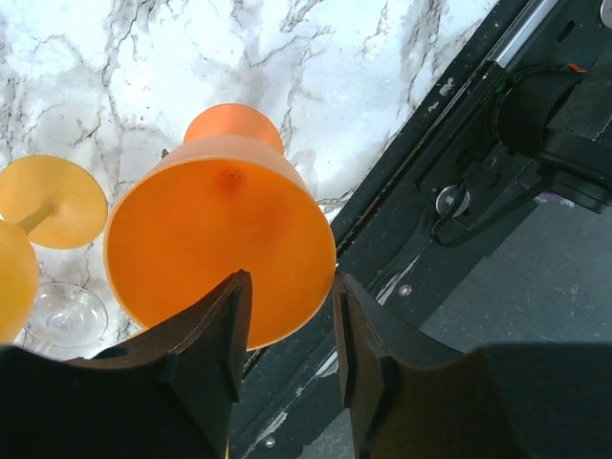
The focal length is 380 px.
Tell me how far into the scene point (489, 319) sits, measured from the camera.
Its depth is about 39.9 cm.
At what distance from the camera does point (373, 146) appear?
Its depth is about 29.8 cm.
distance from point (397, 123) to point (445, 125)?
I get 4.1 cm.
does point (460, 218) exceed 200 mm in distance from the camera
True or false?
true
